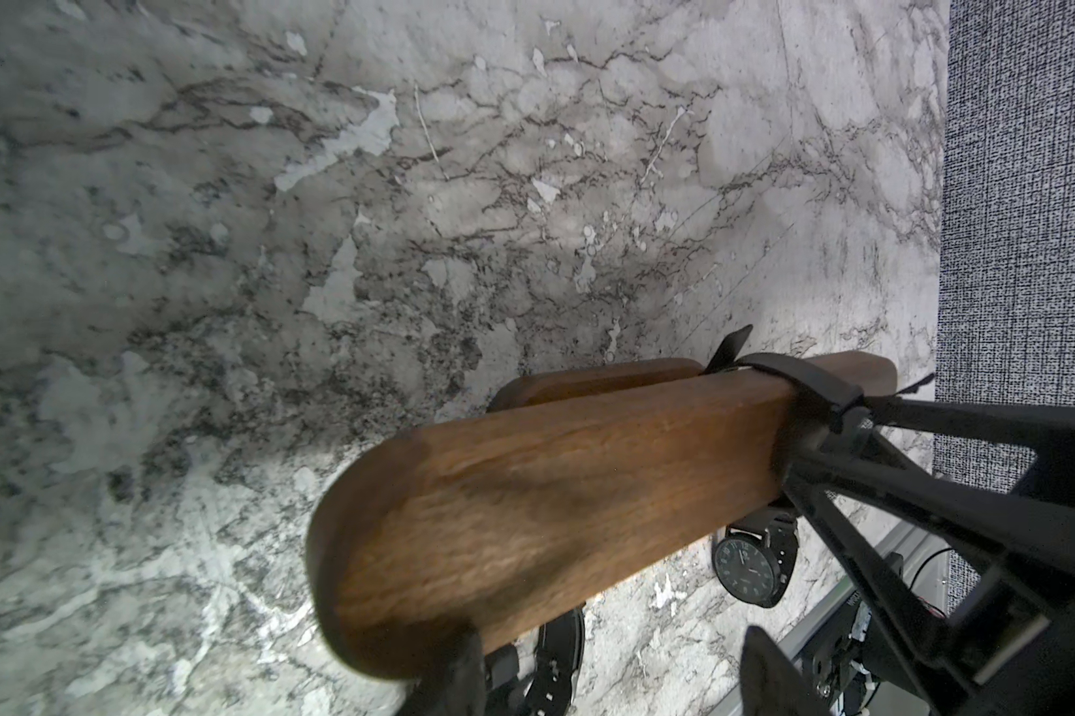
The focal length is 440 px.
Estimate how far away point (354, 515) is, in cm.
7.1
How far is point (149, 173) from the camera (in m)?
0.111
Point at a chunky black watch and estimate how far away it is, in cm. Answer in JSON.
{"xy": [757, 550], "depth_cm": 25.4}
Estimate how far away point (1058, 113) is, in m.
0.464
